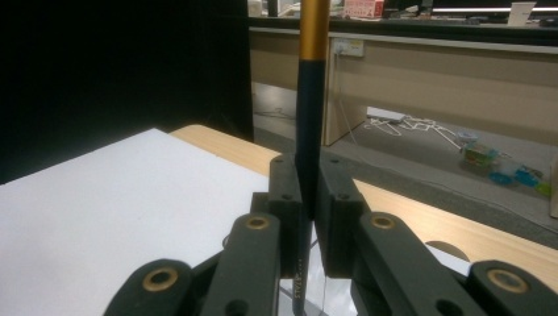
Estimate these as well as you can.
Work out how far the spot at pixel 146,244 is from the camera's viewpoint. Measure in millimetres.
308 millimetres.
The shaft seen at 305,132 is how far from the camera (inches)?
3.6 inches.
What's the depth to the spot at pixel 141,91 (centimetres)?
95.6 centimetres.
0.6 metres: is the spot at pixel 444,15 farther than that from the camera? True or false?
True.
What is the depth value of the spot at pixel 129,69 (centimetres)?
89.8 centimetres.
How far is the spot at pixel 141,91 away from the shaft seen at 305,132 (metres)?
1.007 metres.
